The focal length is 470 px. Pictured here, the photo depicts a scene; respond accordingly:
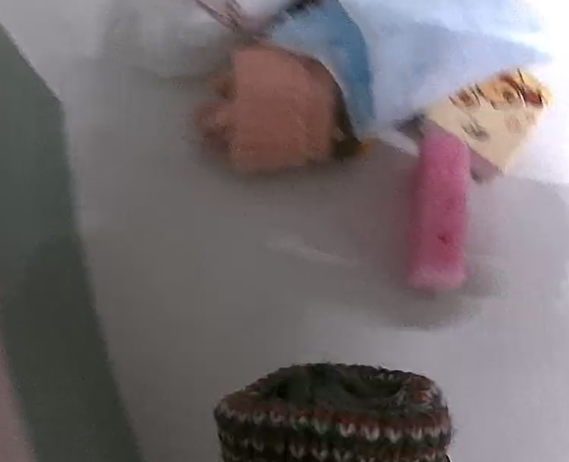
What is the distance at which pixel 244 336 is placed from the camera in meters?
0.26

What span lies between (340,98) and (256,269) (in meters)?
0.11

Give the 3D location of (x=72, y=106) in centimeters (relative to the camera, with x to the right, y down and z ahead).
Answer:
(-15.0, -9.5, 30.6)

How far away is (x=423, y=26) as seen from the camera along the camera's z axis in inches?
9.81

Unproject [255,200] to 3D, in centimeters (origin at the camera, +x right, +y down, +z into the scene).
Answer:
(-1.7, -1.9, 28.3)

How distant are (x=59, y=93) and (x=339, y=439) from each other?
1.086 feet

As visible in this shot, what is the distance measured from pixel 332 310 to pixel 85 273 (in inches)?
5.92

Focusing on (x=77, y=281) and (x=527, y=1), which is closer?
(x=77, y=281)

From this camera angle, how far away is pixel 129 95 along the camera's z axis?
30.8 cm

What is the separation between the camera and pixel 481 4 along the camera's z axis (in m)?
0.26

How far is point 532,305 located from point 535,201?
0.07m

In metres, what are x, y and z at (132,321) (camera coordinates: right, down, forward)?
(-0.089, 0.049, 0.261)

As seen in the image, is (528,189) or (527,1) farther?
(527,1)

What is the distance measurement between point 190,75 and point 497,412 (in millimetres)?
295

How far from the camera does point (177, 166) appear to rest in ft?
0.95

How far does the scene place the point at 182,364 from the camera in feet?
0.83

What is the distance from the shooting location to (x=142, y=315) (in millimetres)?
262

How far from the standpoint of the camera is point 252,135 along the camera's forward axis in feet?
0.90

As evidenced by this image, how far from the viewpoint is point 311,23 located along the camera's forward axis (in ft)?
0.88

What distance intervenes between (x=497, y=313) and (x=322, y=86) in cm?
17.1
